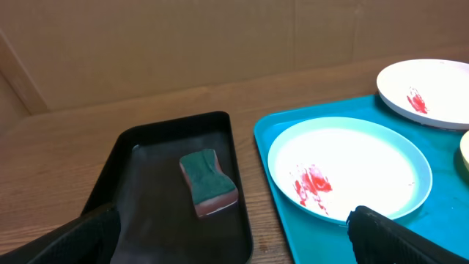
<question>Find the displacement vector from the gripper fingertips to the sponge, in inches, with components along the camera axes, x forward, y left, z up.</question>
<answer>7.4, 1.0, -1.4</answer>
